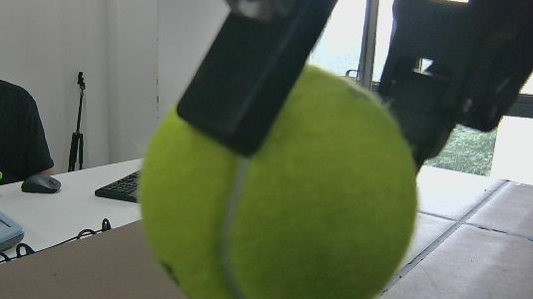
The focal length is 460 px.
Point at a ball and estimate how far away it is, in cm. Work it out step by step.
Pixel: (281, 237)
Endpoints: (153, 251), (414, 165)
Apparent span = sqrt((414 - 153)^2 + (251 - 165)^2) = 275 px
Real span: about 8.8 cm
Distance = focal length * real span / apparent span = 460 * 8.8 / 275 = 14.7 cm
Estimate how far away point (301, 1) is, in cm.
11.6
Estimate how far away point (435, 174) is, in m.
1.17
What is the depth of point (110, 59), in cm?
260.5
